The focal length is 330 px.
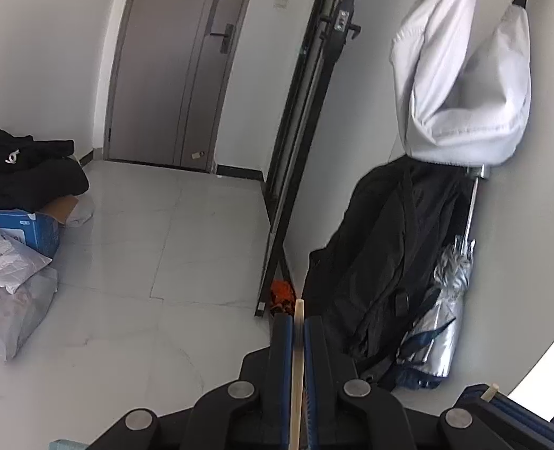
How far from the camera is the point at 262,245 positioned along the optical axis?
1.592 meters

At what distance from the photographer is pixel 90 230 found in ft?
4.413

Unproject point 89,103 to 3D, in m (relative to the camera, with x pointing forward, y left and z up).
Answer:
(1.828, 1.255, 0.830)

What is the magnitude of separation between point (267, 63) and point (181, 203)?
3.628 ft

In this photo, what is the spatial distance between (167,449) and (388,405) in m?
0.054

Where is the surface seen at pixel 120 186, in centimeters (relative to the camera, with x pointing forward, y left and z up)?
(183.9, 95.8, 24.7)

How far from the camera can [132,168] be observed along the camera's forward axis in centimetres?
213.1

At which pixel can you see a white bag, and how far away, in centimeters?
[465, 96], 34.5 centimeters

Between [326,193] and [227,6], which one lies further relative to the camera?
[227,6]

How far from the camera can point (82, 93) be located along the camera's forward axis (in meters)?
1.666

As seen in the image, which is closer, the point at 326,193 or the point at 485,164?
the point at 485,164

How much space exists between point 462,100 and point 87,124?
223.4 cm

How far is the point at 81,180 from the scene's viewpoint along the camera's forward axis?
1.216m

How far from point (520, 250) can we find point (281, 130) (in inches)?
75.34

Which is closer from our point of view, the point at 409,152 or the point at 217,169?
the point at 409,152

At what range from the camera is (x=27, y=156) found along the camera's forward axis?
88.4cm

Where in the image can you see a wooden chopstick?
(292, 420)

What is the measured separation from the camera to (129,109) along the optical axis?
2.063 m

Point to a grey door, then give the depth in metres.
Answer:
(184, 43), 1.908 metres

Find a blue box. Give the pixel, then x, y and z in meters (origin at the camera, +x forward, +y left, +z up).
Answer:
(17, 223), at (0.870, 0.901, 0.021)

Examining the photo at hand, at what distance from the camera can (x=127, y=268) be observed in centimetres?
119.3
